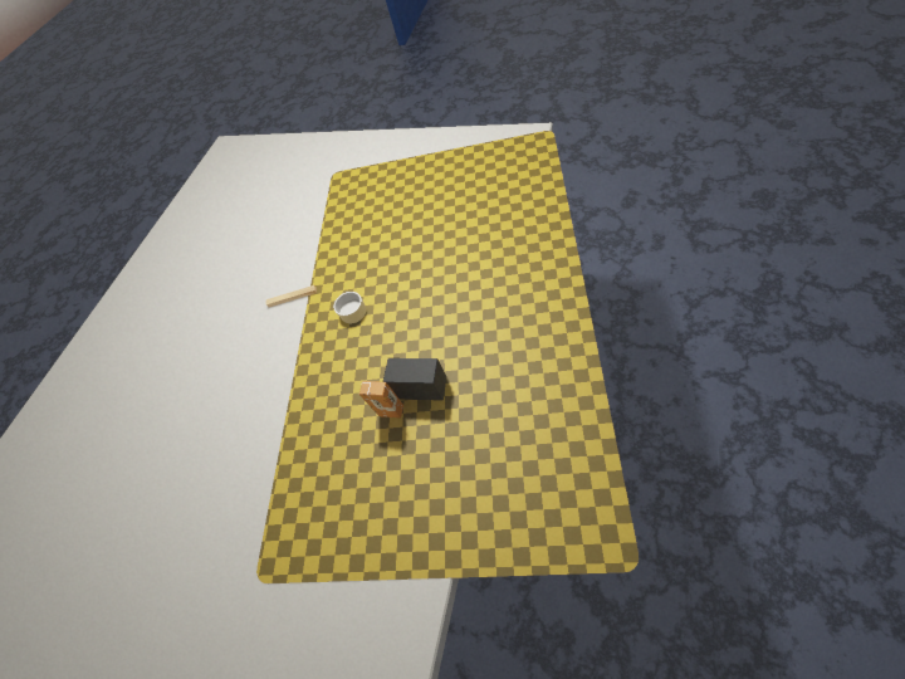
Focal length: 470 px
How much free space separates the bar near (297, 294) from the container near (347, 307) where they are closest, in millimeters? 58
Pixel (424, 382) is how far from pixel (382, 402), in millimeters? 52
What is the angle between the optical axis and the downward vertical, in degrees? 34
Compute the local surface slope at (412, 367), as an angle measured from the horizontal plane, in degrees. 0
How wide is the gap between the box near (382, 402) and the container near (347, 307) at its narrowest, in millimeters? 136
